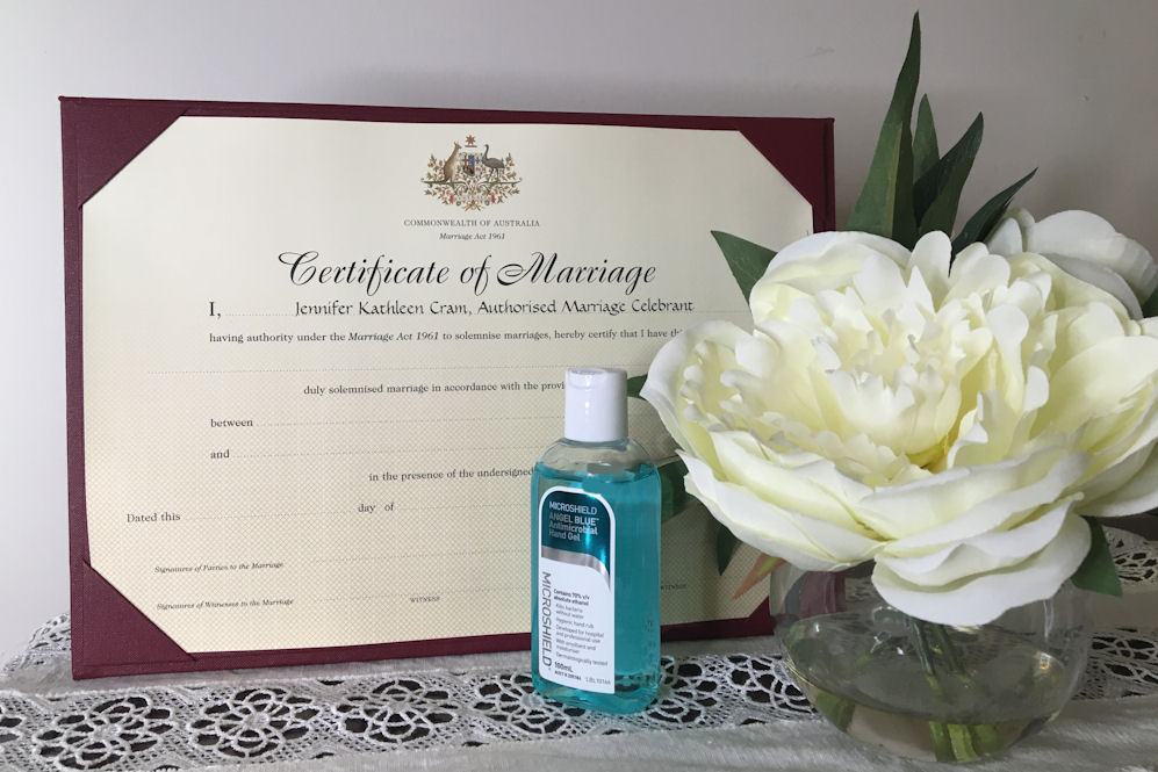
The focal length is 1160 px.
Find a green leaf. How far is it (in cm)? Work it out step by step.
Location: (892, 160)
Endpoints: (880, 235), (915, 14)
Span in the image = sqrt((915 - 880)**2 + (235 - 14)**2) = 224 px
Physical span ~ 8.6 cm
Distance = focal length * physical span / span in the image = 1160 * 8.6 / 224 = 44.5 cm
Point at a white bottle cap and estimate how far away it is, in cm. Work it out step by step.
Location: (595, 404)
Endpoints: (595, 441), (596, 367)
Span in the image = sqrt((596 - 595)**2 + (441 - 367)**2) = 74 px
Physical span ~ 2.8 cm
Distance = focal length * physical span / span in the image = 1160 * 2.8 / 74 = 43.9 cm
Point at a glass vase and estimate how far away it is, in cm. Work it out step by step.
Location: (932, 669)
Endpoints: (785, 650), (1078, 683)
Span in the image = sqrt((1078 - 785)**2 + (683 - 650)**2) = 295 px
Physical span ~ 10.4 cm
Distance = focal length * physical span / span in the image = 1160 * 10.4 / 295 = 40.9 cm
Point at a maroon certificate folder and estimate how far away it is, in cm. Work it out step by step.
Location: (369, 428)
Endpoints: (73, 533), (828, 121)
Span in the image = sqrt((828 - 73)**2 + (533 - 121)**2) = 860 px
Physical span ~ 35.5 cm
Distance = focal length * physical span / span in the image = 1160 * 35.5 / 860 = 47.9 cm
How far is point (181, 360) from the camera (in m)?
0.471
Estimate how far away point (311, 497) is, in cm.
47.9
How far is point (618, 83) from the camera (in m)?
0.572
